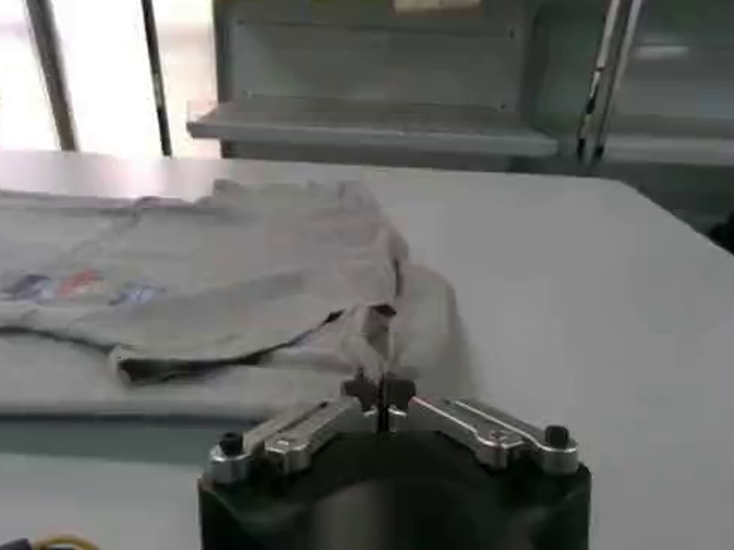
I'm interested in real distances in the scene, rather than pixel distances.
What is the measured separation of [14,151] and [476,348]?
2.341 feet

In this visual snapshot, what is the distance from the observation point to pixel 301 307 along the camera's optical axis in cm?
32.4

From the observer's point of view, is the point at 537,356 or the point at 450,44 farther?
the point at 450,44

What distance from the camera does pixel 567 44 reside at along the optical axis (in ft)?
4.021

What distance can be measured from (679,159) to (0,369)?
1403 mm

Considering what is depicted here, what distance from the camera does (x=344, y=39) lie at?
1453 mm

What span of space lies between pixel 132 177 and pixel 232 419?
0.468 meters

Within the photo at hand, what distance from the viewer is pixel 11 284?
1.155 ft

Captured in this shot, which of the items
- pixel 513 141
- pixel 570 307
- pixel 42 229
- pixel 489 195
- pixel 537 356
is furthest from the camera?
pixel 513 141

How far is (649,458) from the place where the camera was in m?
0.239

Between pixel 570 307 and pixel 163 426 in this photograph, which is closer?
pixel 163 426

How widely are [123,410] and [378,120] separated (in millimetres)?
1179

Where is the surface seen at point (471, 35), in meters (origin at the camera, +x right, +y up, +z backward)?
(0.302, 0.692, -1.437)

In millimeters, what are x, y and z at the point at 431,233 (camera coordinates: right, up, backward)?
(63, 40, -485)

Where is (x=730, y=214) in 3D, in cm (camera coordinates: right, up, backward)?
(107.7, 17.9, -145.8)

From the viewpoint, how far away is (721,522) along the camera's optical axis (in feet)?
0.684

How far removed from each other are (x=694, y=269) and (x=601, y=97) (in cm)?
74.9

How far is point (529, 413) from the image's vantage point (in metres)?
0.265

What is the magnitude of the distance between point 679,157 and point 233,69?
1252mm

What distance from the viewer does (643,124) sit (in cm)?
142.3

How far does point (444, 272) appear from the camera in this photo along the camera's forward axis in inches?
16.20

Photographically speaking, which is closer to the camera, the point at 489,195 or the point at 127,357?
the point at 127,357

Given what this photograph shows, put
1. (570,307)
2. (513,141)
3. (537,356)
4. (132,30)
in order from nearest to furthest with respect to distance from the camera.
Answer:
(537,356) < (570,307) < (513,141) < (132,30)
